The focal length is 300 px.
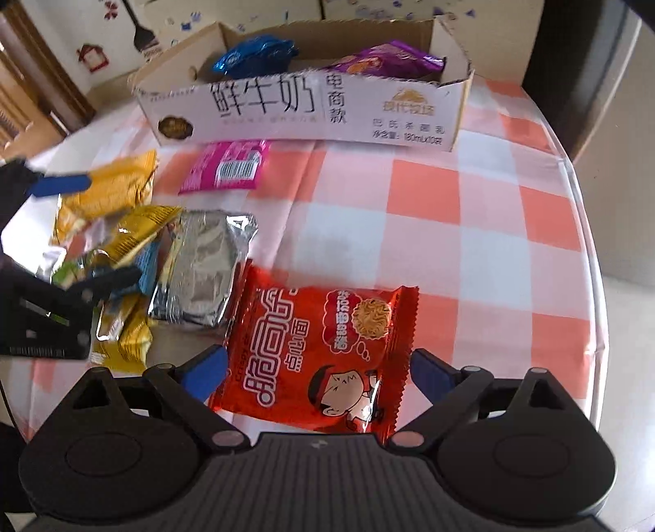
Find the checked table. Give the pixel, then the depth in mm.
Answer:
[471, 229], 196 mm

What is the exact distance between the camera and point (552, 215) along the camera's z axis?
19.1cm

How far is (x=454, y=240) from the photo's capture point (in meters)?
0.194

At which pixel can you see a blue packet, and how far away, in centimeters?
(254, 55), 25.4 centimeters

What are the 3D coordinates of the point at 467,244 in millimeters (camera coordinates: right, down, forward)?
(101, -24, 191)

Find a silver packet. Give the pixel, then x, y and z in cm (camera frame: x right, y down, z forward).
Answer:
(201, 266), at (-7.5, -0.9, 18.1)

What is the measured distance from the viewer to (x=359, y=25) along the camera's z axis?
26.7 cm

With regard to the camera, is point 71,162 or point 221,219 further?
point 71,162

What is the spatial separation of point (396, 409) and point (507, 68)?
0.408m

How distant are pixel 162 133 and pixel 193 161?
4.5 cm

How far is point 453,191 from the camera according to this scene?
21.0 centimetres

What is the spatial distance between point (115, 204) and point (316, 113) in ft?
0.613

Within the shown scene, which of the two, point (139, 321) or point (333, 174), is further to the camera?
point (333, 174)

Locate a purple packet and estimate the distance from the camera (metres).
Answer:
(385,61), 0.225 metres

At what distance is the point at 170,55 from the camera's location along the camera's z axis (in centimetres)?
22.6

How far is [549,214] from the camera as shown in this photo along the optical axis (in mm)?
192

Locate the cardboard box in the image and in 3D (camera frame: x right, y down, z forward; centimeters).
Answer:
(307, 111), at (-1.0, -12.9, 20.7)

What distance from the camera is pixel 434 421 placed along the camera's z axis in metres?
0.063

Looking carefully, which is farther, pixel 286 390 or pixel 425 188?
pixel 425 188

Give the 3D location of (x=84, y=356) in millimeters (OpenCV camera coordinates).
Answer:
(-119, 38, 116)

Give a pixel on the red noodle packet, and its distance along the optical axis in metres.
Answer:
(324, 352), 0.153 metres

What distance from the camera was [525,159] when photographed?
0.710ft

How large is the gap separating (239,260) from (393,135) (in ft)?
0.485
